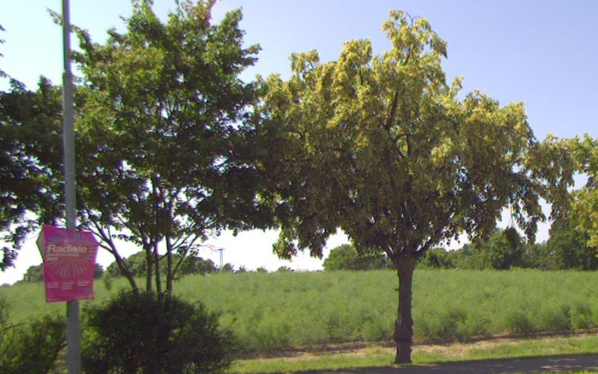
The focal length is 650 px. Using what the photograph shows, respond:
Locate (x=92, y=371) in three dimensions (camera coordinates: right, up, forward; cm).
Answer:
(-375, -328, 1241)

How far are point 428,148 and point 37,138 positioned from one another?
265 inches

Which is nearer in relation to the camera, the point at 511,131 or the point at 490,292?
the point at 511,131

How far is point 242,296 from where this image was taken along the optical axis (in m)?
30.0

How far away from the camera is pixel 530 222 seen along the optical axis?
51.4 feet

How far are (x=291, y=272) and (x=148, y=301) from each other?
127 feet

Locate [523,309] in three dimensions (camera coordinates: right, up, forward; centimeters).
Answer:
(888, -461, 2469)

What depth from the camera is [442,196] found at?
1511cm

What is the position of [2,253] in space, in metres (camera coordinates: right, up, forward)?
(-5.27, -1.20, 12.69)

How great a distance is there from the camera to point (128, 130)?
488 inches

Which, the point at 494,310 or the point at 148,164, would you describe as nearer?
the point at 148,164

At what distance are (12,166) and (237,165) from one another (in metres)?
4.69

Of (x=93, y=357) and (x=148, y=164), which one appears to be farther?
(x=148, y=164)

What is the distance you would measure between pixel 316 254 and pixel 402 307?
9.40 feet

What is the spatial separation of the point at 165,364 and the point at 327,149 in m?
5.27

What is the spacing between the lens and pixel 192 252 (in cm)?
1526

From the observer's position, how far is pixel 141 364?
12.6 m

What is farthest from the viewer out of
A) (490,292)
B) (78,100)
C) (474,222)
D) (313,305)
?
(490,292)

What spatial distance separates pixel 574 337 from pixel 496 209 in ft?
34.5

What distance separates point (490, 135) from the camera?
1424cm

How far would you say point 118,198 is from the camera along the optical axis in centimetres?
1428

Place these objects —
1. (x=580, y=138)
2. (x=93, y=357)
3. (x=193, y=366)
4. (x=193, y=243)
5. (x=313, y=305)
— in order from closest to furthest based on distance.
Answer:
(x=93, y=357) → (x=193, y=366) → (x=193, y=243) → (x=580, y=138) → (x=313, y=305)

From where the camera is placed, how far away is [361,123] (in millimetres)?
12556
